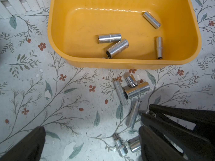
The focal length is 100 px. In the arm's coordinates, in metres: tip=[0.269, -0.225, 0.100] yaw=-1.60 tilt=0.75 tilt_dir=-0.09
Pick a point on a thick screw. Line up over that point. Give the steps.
Thick screw: pixel (136, 90)
Going straight down, the gripper lands at: (92, 118)
Offset right in the picture ≈ 0.085 m
Offset up in the picture ≈ 0.047 m
Picture right, in the arm's axes = (cos(yaw), sin(yaw)) = (cos(-1.60), sin(-1.60)) = (-0.029, -1.000)
Picture up, in the arm's axes = (-sin(yaw), cos(yaw)) = (1.000, -0.029)
Move = offset right * picture right + offset up * picture up = 0.085 * (-0.029, -1.000) + 0.047 * (1.000, -0.029) = (0.045, -0.086) m
Goal = tip + move = (0.269, -0.225) + (0.045, -0.086) = (0.314, -0.311) m
Distance to move = sqrt(0.045^2 + (-0.086)^2) = 0.097 m
Already lined up (within 0.02 m)? 0.097 >= 0.02, so no
